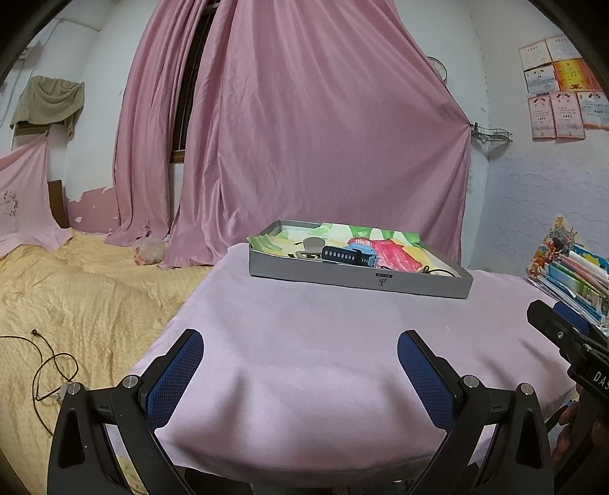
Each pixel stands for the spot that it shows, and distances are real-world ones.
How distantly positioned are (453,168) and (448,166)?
0.038 meters

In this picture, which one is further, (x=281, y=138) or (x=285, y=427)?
(x=281, y=138)

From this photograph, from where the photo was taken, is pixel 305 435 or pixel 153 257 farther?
pixel 153 257

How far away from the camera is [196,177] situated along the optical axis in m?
1.012

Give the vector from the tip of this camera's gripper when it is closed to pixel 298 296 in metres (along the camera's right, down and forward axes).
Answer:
(-0.003, 0.003, 0.147)

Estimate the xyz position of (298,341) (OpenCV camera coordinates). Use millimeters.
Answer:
(-2, 68, 201)

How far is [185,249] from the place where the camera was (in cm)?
94.7

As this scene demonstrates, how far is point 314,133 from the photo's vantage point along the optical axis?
101.9 centimetres

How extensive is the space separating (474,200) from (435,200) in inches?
16.47

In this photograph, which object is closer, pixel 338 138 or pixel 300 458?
pixel 300 458

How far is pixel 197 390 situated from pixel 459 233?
1.467 metres

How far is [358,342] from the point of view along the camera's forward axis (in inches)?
8.12

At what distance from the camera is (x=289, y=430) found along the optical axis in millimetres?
116

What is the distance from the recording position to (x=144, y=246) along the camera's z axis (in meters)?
1.069

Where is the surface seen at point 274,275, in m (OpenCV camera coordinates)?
(-0.036, 0.014, 0.314)

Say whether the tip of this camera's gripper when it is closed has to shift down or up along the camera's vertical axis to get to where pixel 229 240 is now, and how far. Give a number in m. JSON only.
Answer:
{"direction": "up", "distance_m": 0.134}

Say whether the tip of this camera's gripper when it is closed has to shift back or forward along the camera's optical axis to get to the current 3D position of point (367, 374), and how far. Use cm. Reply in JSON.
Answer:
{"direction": "forward", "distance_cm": 3.7}

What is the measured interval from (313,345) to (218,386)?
8.9cm

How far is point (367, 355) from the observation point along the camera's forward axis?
0.189 meters

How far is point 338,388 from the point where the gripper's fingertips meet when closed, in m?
0.065

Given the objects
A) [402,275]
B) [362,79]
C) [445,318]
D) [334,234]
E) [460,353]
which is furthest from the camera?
[362,79]

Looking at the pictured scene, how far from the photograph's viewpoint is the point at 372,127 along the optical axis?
1.007 m

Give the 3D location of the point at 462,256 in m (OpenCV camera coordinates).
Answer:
(1.079, -0.057, 1.303)

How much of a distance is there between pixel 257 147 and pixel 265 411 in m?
1.108

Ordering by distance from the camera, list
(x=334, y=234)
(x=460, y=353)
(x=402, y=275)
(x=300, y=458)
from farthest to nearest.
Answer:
1. (x=334, y=234)
2. (x=402, y=275)
3. (x=460, y=353)
4. (x=300, y=458)

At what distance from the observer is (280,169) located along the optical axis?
3.437 feet

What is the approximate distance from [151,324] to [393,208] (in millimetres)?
1160
